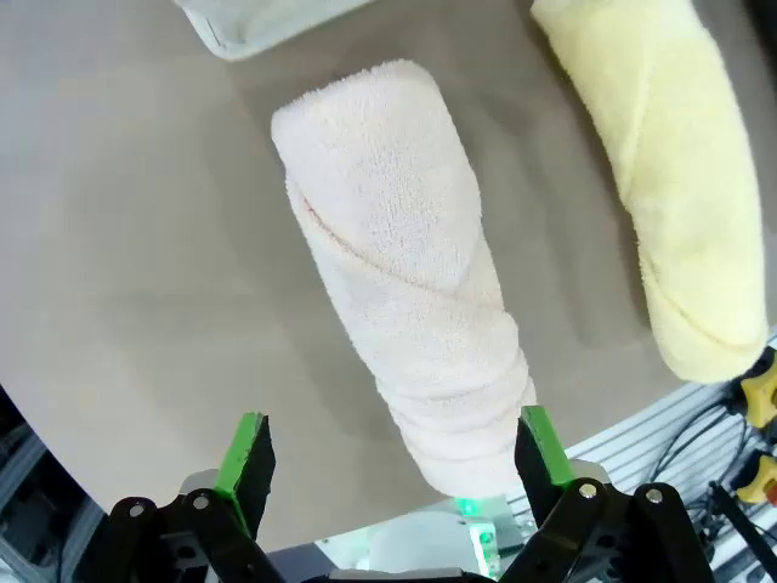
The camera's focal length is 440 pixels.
<question>The white towel at <381, 185> width?</question>
<answer>7.1 cm</answer>
<question>Let me know the depth of the white towel at <381, 185>.</question>
<answer>15.7 cm</answer>
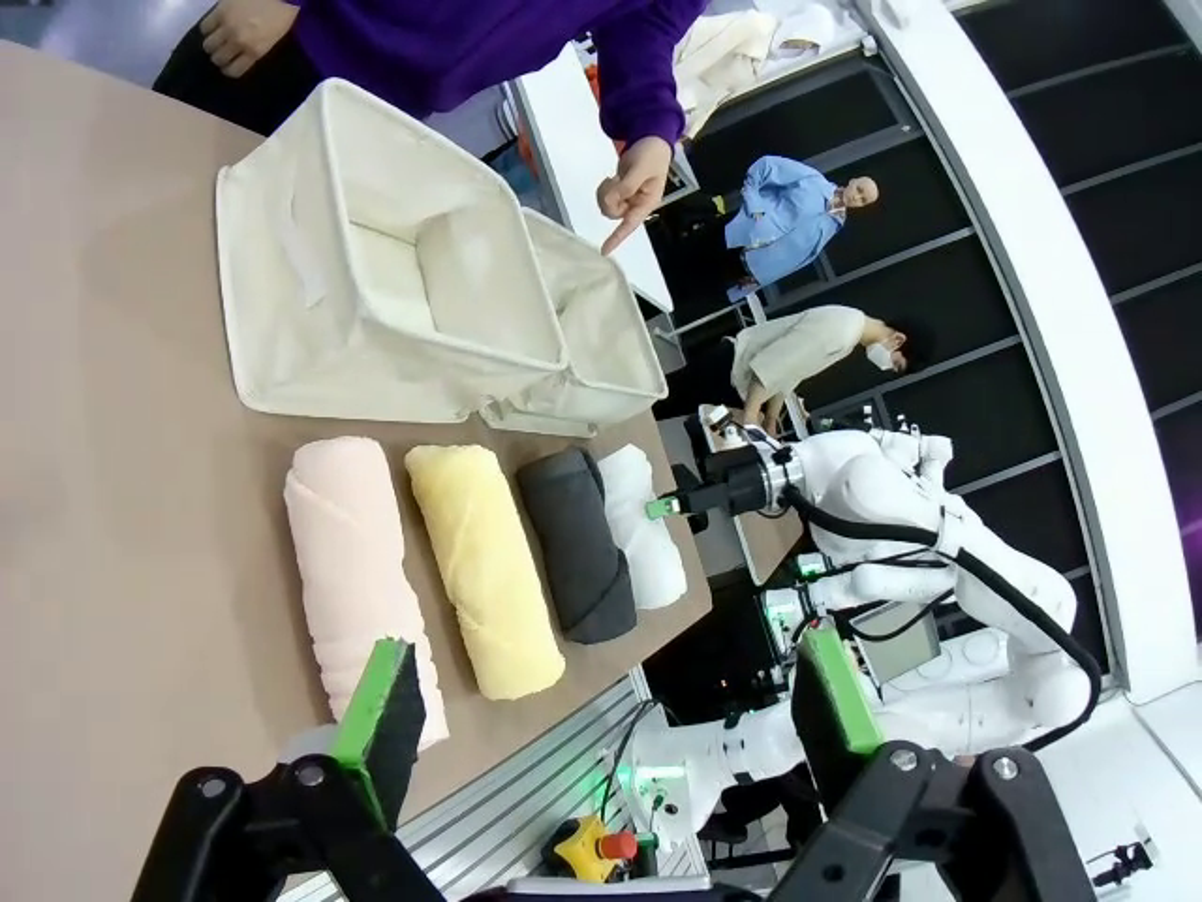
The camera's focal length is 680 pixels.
<question>The yellow towel at <461, 487> width?</question>
<answer>7.8 cm</answer>
<question>Let me know the depth of the pale pink towel at <340, 497>.</question>
<answer>42.1 cm</answer>
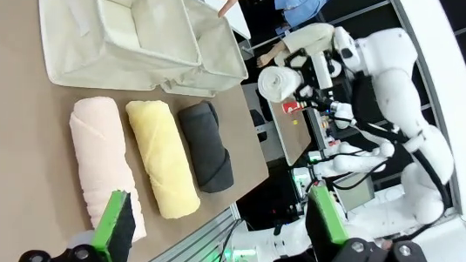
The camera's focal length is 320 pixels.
<question>Let me know the depth of the grey towel at <198, 118>.</question>
<answer>70.8 cm</answer>
